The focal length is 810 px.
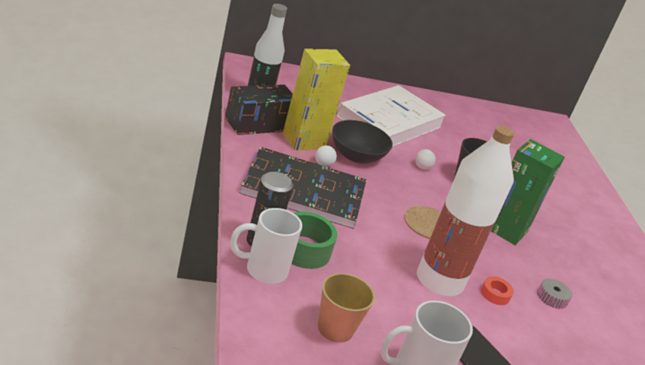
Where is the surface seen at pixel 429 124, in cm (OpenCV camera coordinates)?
(24.4, -13.3, 184.8)

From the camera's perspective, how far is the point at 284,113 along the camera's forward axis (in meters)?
1.67

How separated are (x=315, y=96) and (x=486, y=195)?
0.46 meters

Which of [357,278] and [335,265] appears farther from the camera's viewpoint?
[335,265]

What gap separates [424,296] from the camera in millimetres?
1374

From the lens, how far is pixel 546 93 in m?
2.09

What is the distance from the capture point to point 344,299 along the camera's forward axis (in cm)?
126.1

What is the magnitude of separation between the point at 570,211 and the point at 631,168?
212.5 cm

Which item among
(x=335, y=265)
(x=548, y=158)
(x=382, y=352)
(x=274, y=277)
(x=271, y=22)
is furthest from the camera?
(x=271, y=22)

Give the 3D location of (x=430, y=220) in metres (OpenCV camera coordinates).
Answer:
(0.209, 0.073, 1.562)

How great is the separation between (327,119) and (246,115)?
16.4cm

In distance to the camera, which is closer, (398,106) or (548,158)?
(548,158)

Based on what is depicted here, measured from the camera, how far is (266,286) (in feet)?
4.25

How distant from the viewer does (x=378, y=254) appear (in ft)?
4.72

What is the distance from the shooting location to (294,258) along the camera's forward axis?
53.08 inches

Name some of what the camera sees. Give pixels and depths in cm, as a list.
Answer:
- mug (425, 344): 113.8 cm
- box (316, 99): 159.6 cm

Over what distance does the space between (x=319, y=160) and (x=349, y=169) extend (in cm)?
7.3

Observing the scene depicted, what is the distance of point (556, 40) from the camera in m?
2.00
